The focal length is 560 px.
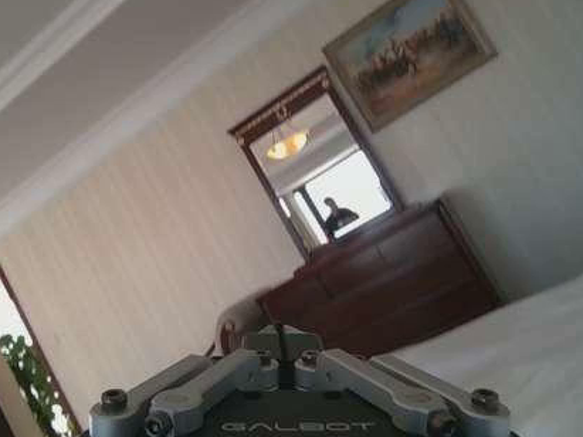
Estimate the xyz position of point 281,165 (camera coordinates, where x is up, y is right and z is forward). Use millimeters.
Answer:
(331, -67, 3465)

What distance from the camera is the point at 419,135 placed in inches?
127.63

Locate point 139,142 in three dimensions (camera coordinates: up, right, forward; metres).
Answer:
(0.527, -1.057, 3.790)

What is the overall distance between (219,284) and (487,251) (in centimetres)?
168.9

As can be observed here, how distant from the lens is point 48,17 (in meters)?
2.654

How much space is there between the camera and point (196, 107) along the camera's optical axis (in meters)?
3.636

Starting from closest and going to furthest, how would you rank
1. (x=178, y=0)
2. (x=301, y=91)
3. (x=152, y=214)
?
(x=178, y=0), (x=301, y=91), (x=152, y=214)

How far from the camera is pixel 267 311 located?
10.313ft

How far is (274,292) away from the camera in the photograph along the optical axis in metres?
3.108

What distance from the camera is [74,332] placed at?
13.534ft

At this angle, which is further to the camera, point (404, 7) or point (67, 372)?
point (67, 372)

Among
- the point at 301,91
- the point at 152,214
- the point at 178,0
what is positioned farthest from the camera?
the point at 152,214

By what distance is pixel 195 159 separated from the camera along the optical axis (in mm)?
3679

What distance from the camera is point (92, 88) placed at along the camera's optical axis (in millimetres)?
3305

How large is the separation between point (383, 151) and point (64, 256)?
2479 millimetres

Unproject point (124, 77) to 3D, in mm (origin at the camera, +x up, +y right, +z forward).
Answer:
(882, -1046, 3390)

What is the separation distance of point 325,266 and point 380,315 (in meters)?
0.385

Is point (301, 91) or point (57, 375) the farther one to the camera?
point (57, 375)

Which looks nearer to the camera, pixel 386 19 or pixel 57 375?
pixel 386 19

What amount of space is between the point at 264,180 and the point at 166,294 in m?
1.103

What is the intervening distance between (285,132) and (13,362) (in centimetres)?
310.9

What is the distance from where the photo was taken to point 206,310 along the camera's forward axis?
3769 mm

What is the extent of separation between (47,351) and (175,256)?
141.9 cm
